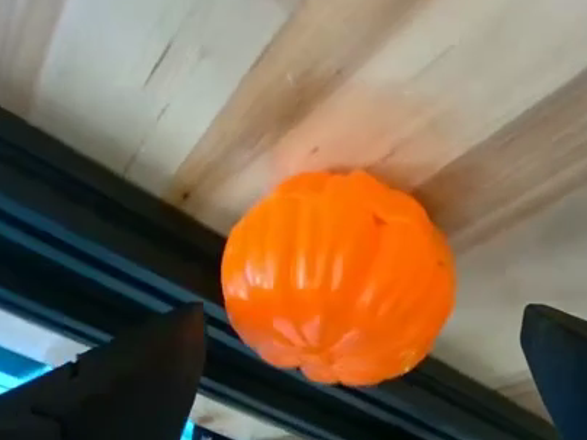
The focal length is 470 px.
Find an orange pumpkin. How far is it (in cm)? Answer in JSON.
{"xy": [340, 278], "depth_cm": 8.9}
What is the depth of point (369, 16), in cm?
8.4
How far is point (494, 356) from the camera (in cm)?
16.3
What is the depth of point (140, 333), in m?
0.09
